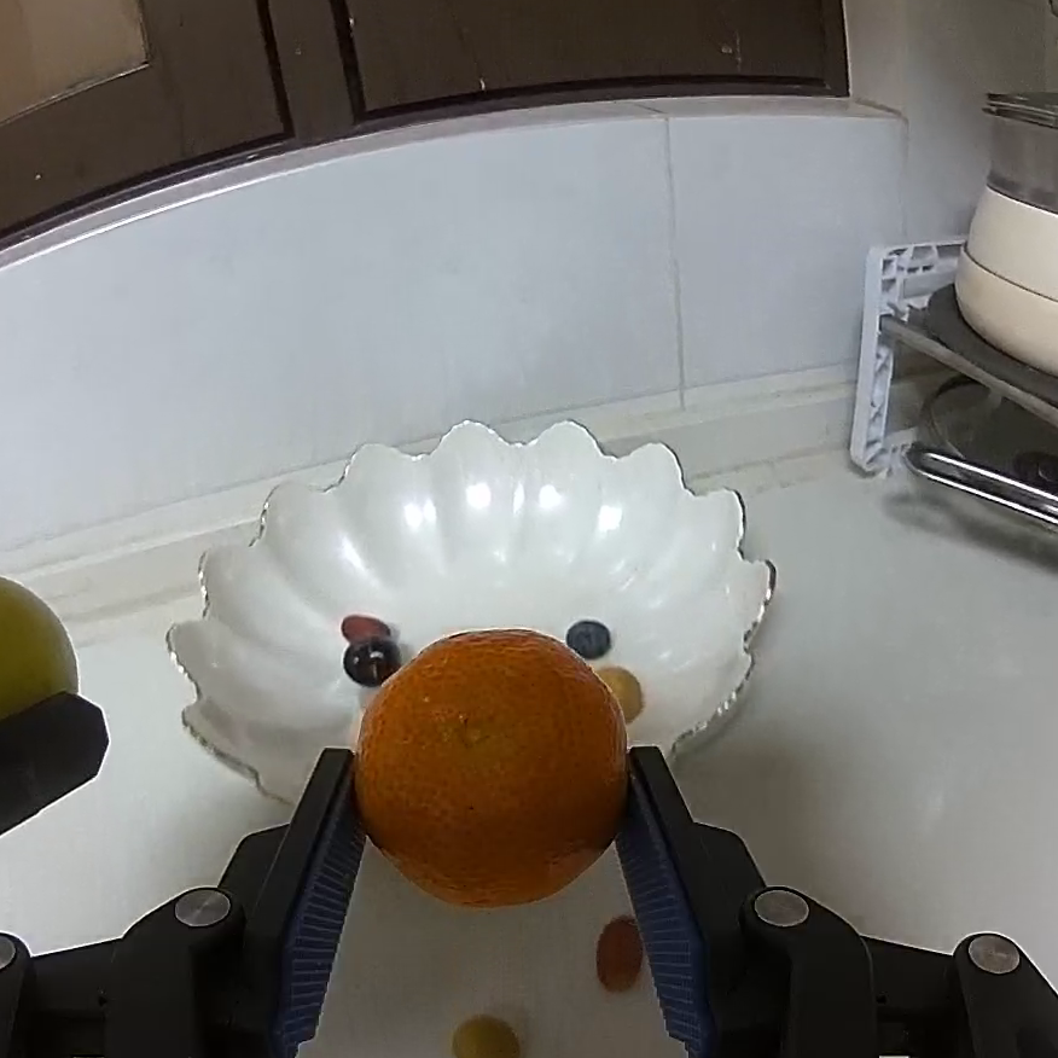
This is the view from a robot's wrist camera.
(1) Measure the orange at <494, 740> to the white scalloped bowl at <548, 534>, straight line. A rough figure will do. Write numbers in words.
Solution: fourteen inches
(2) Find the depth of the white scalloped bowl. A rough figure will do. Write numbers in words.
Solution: seventeen inches
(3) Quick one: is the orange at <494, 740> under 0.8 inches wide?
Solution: no
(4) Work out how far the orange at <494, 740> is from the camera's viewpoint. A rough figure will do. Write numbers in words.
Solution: four inches
